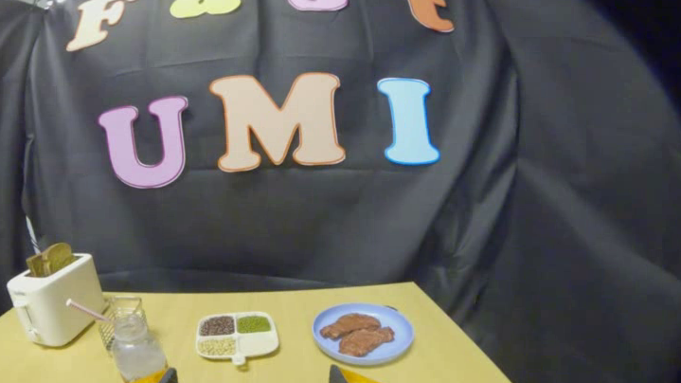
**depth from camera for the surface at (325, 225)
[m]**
0.896 m

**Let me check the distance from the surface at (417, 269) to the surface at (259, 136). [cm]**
64.3 cm

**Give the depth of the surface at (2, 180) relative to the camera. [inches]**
23.3 in

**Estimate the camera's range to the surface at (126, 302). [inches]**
18.6 in

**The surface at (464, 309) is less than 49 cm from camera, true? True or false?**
false

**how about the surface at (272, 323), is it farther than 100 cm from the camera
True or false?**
false

